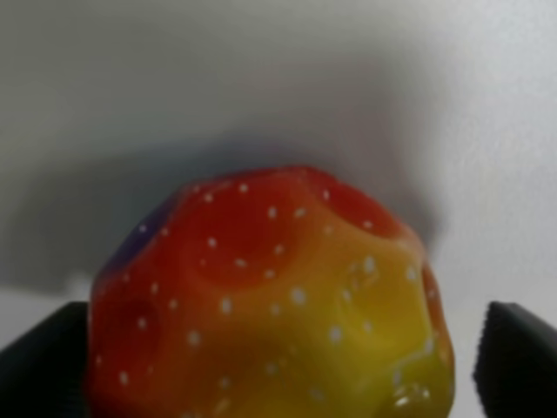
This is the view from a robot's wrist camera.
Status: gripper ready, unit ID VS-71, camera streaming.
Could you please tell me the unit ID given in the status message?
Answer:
It is VS-71.
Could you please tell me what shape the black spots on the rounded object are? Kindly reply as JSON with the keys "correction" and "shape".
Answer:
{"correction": "The spots are whitish, not black.", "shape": "small round dots"}
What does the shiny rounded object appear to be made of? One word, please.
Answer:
Plastic
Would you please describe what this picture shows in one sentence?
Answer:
A blurry, shiny, rounded object in red, orange and yellow with small whitish dots sits on a pale grey surface, with dark gripper tips at the lower left and right edges.
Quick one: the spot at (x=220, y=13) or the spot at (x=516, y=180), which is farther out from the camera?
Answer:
The spot at (x=516, y=180) is the more distant one.
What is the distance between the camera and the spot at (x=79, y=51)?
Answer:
I'd say 0.099 m.
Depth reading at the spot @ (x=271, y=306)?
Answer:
Depth: 0.067 m.
